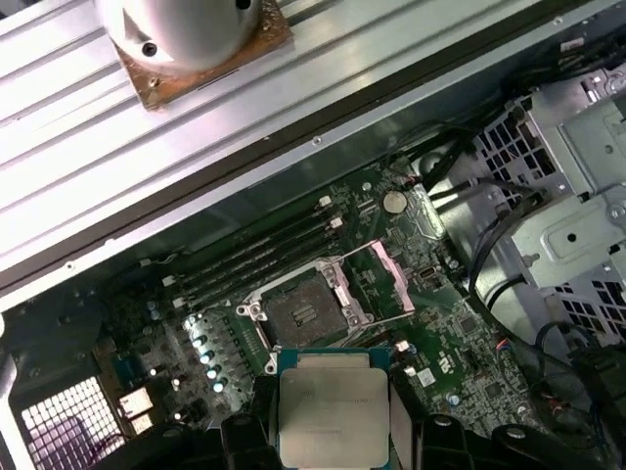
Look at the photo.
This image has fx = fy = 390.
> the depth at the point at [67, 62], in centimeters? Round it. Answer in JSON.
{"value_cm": 38}
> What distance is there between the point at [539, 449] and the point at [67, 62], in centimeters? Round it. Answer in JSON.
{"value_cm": 47}
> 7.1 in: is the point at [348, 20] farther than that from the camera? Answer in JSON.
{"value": true}
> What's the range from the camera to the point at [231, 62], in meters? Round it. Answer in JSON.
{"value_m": 0.36}
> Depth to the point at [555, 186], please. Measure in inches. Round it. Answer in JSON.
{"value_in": 11}
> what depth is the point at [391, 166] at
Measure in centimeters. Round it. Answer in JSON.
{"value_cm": 34}
